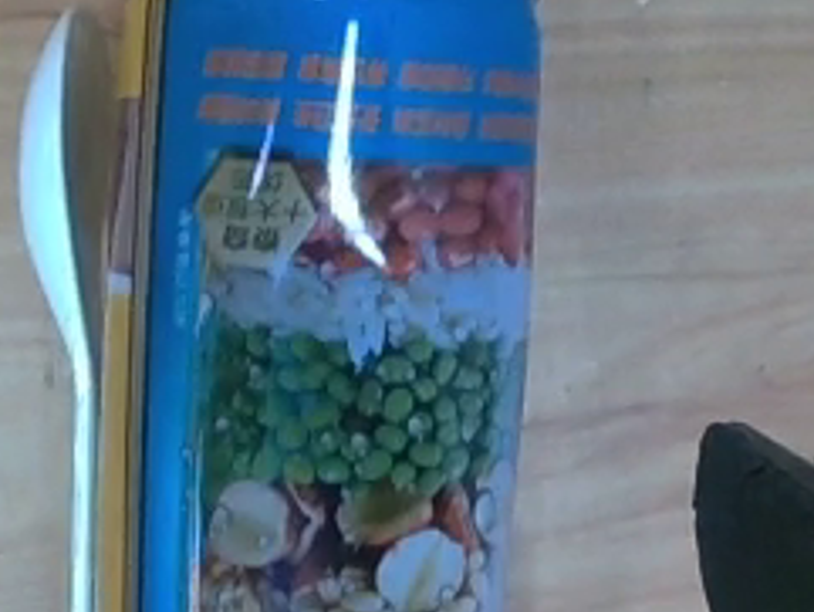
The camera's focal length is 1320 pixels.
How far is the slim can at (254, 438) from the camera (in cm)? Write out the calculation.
True size ≈ 6.3 cm
Edge pixels: (101, 430), (516, 454)
Apparent size = √((516 - 101)² + (454 - 430)²) = 416 px
Distance = focal length × true size / apparent size = 1320 × 6.3 / 416 = 20.0 cm
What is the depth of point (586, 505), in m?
0.256
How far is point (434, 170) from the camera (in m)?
0.183
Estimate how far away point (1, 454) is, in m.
0.245
